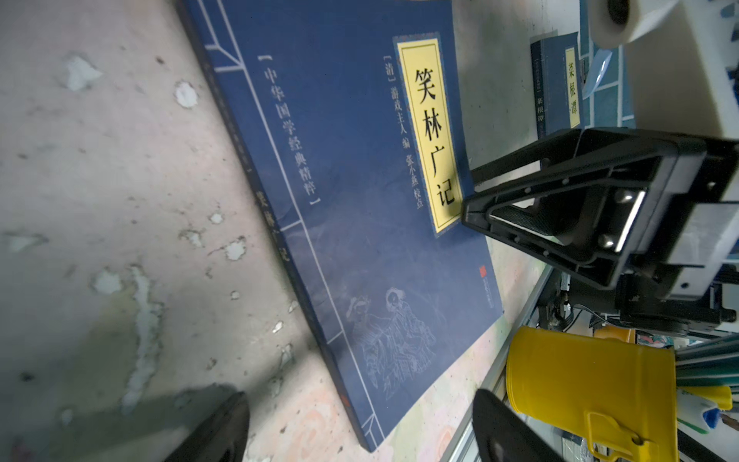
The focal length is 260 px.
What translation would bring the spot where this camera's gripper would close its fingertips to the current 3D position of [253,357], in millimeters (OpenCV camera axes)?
(-40, -13, 5)

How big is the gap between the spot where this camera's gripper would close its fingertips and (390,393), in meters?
0.048

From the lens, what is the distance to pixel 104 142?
0.070 meters

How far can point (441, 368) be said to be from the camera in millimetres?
160

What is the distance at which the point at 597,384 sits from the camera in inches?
8.71

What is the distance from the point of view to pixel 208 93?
0.086 meters

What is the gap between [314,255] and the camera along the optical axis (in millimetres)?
106

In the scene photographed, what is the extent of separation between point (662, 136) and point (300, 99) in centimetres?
15.2

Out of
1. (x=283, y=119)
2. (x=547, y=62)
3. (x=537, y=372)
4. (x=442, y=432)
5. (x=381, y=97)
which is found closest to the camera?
(x=283, y=119)

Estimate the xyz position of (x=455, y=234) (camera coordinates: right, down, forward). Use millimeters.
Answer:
(61, -10, 165)

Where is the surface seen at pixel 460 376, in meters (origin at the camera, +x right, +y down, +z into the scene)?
(0.083, 0.095, 0.212)

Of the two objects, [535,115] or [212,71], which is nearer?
[212,71]

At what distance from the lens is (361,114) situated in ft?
0.380

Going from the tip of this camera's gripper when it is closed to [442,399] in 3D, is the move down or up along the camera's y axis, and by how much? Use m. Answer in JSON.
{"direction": "down", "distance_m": 0.052}

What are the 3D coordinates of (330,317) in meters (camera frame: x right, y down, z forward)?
(-0.013, 0.026, 0.112)

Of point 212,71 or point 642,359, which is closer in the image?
point 212,71

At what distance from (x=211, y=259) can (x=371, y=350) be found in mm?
80

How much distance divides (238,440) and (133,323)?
4.6 cm

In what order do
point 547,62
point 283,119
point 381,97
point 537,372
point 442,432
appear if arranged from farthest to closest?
point 547,62
point 537,372
point 442,432
point 381,97
point 283,119

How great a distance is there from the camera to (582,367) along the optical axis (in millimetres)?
233

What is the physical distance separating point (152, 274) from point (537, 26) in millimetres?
420

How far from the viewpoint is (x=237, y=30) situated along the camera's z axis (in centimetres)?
8.5

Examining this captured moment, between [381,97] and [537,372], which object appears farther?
[537,372]

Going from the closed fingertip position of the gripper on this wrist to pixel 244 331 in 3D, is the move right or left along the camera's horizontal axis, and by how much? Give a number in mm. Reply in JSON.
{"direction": "left", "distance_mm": 42}

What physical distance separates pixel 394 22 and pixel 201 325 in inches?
5.86

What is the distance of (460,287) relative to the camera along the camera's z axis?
172 mm

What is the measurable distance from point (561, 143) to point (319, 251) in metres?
0.157
